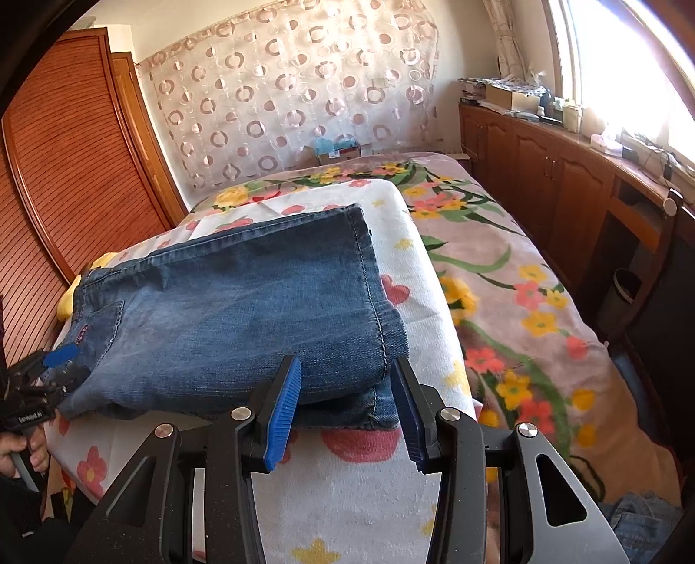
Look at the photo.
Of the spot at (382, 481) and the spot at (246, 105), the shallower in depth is the spot at (382, 481).
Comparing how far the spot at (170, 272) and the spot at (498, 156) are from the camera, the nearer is the spot at (170, 272).
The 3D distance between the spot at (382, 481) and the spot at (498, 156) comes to 180.7 cm.
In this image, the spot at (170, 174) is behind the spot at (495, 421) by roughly 154.2 cm.
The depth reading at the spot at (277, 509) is 11.2 cm.
